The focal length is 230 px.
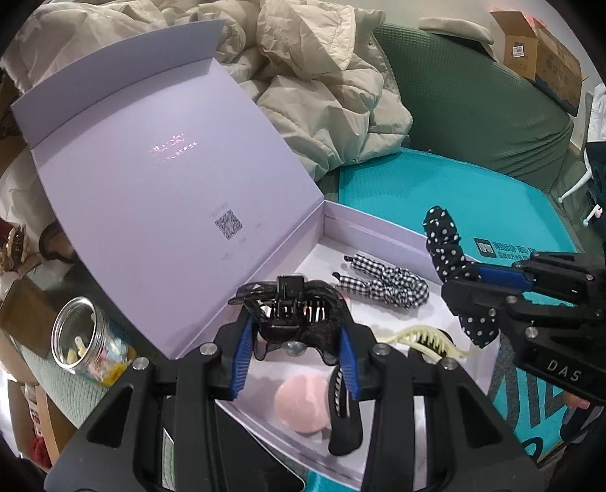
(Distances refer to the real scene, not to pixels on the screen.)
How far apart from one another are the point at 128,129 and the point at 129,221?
8.2 cm

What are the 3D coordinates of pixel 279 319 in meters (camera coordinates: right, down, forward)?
(-0.007, 0.032, 0.095)

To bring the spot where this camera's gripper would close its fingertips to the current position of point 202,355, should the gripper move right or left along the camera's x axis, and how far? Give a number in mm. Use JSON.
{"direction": "left", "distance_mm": 33}

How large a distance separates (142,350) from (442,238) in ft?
0.966

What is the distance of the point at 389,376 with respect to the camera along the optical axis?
6.2cm

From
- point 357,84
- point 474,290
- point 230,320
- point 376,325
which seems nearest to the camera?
point 474,290

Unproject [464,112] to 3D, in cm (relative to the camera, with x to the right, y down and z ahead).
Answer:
(42.5, -32.9, 40.3)

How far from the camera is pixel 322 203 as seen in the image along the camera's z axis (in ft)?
0.845

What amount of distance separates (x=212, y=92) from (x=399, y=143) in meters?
0.384

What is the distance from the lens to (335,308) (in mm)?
102

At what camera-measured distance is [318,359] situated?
0.193 meters

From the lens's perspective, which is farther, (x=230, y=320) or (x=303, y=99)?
(x=303, y=99)

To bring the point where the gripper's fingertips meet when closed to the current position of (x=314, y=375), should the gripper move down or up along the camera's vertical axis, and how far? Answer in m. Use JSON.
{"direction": "down", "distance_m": 0.071}

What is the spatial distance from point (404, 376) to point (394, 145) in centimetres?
46.1

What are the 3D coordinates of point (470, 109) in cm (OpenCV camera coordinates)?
(44.4, -33.9, 39.0)

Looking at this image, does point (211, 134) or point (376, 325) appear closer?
point (211, 134)

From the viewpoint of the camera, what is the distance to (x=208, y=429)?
4.2cm

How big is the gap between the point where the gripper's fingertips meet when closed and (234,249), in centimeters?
8.3

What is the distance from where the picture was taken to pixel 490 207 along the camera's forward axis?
1.121 ft

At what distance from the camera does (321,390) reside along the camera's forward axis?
15.4 centimetres

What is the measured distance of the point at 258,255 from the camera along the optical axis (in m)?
0.201

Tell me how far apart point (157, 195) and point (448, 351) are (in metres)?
0.262

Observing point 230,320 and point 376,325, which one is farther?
point 376,325

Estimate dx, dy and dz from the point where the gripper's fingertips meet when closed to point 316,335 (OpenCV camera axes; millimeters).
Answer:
(9, 4, -39)

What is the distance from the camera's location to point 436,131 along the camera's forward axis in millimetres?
459

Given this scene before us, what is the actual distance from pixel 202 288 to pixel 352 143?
0.959ft

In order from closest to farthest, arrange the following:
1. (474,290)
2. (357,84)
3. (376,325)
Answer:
(474,290) → (376,325) → (357,84)
